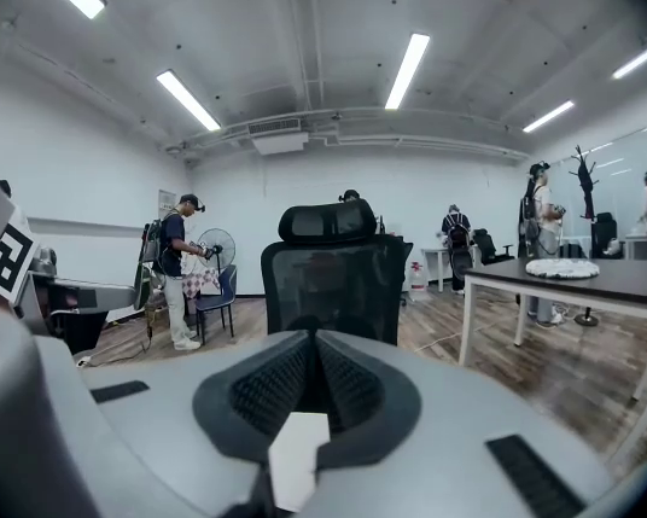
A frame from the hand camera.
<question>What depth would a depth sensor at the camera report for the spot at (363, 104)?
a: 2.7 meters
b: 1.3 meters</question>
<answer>a: 2.7 meters</answer>
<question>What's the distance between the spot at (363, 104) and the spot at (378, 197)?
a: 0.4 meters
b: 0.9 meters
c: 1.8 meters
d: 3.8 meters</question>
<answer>c: 1.8 meters</answer>
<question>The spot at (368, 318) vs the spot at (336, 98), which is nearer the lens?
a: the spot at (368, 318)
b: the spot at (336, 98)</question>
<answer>a: the spot at (368, 318)</answer>
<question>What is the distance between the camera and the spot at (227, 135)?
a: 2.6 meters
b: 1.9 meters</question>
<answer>a: 2.6 meters</answer>
